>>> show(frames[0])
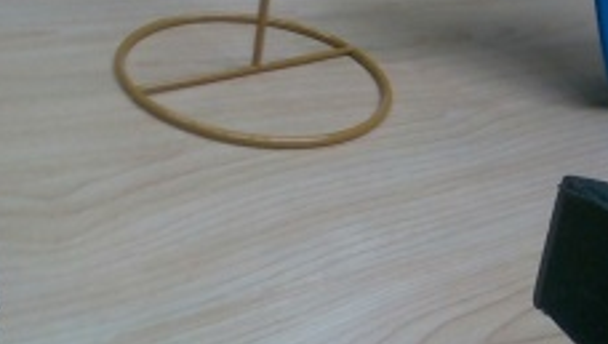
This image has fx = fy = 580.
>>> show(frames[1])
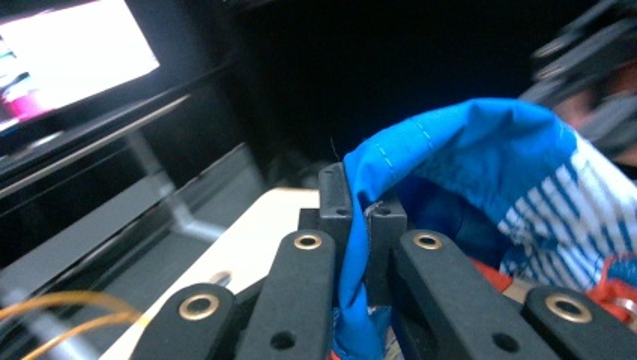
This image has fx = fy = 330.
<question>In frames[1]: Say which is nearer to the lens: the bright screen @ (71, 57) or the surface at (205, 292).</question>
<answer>The surface at (205, 292) is the nearer one.</answer>
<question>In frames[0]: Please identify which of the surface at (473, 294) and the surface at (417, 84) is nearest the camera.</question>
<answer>the surface at (473, 294)</answer>
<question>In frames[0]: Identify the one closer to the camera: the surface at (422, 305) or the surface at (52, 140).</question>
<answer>The nearer one is the surface at (422, 305).</answer>
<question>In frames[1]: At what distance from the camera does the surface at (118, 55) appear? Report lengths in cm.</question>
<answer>I'd estimate 178.9 centimeters.</answer>
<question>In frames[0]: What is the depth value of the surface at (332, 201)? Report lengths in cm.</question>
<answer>About 25.5 centimeters.</answer>
